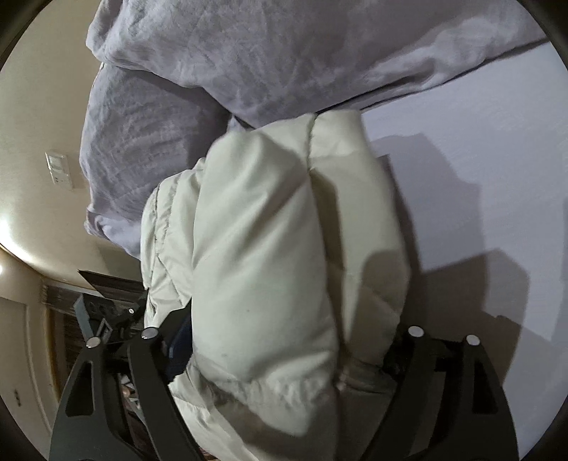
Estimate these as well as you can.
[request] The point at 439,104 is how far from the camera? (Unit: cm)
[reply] 9.5 cm
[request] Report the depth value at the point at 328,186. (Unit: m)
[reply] 0.088 m
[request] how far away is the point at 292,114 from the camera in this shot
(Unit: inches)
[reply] 7.9 in
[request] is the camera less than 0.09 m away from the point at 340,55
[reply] no
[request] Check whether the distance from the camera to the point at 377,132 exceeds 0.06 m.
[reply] yes
